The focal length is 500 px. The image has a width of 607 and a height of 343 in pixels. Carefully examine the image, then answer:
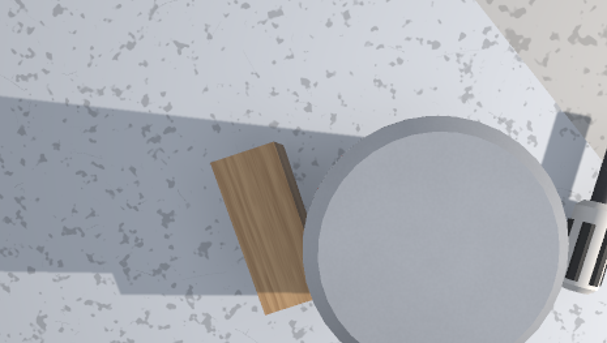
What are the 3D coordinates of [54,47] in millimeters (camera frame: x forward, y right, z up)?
(249, -113, 55)

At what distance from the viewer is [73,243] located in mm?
250

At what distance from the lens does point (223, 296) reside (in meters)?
0.244

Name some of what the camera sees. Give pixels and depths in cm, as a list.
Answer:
- can (435, 247): 11.5 cm
- screwdriver (598, 218): 20.9 cm
- block (266, 222): 20.8 cm

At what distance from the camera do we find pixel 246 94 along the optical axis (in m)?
0.242

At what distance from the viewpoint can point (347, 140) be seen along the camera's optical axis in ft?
0.783

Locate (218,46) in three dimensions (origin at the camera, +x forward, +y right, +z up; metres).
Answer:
(0.243, -0.038, 0.057)

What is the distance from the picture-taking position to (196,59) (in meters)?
0.244

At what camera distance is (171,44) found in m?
0.245

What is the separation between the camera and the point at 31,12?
250mm

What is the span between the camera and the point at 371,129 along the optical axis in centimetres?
23.8
